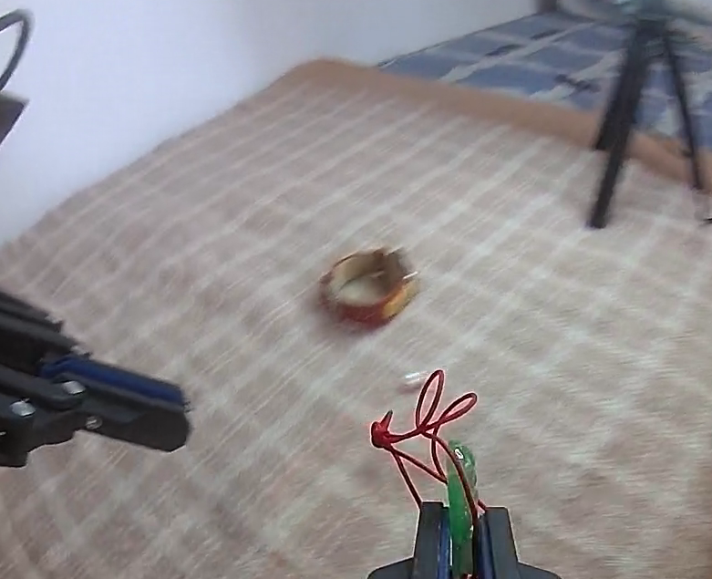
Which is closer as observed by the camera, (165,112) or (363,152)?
(363,152)

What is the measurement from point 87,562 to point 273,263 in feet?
0.796

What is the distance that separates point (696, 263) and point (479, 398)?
20.8 centimetres

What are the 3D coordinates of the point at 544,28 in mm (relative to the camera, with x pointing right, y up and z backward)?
(346, 530, -986)

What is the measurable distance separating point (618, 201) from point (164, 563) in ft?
1.371

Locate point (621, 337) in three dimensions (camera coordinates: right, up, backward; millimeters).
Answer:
(157, -26, -307)

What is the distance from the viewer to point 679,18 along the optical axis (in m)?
0.899

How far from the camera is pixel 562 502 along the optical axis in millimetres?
232

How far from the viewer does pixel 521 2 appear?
1.065 meters

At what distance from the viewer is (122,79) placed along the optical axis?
0.582 m

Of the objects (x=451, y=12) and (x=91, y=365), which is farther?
(x=451, y=12)

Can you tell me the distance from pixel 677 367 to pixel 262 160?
0.430 metres

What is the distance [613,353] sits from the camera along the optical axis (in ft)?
0.983

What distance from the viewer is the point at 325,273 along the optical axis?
15.58 inches

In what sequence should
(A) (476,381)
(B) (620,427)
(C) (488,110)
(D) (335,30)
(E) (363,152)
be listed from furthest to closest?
(D) (335,30) → (C) (488,110) → (E) (363,152) → (A) (476,381) → (B) (620,427)

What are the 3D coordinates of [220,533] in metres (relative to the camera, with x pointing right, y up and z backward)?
(-0.070, -0.115, -0.250)

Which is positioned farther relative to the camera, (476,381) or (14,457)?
(476,381)

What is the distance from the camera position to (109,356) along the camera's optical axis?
36.4cm

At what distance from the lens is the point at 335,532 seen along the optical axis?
9.55 inches

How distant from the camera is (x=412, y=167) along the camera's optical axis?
500 millimetres

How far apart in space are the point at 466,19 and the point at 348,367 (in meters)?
0.885

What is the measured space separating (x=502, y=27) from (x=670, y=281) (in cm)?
84.7

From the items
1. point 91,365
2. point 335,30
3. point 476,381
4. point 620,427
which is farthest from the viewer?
point 335,30
